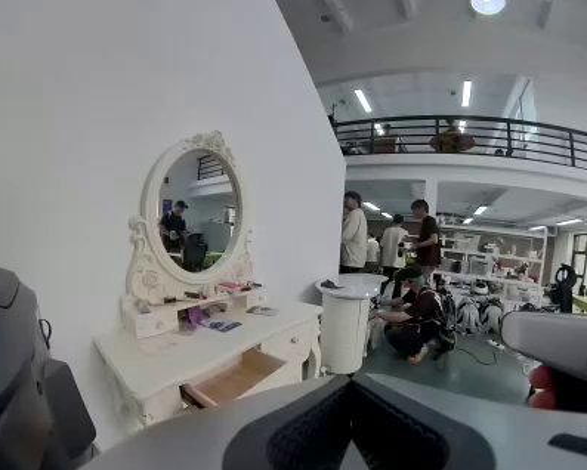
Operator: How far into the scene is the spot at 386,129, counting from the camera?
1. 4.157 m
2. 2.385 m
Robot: 1
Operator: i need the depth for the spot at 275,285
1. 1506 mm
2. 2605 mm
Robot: 1
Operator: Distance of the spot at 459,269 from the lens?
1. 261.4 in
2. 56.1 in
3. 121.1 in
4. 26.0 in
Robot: 3
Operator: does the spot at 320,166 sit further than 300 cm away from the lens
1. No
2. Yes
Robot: 1
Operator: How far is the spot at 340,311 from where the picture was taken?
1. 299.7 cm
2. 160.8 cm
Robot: 2
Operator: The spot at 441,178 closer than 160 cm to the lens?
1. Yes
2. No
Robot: 2
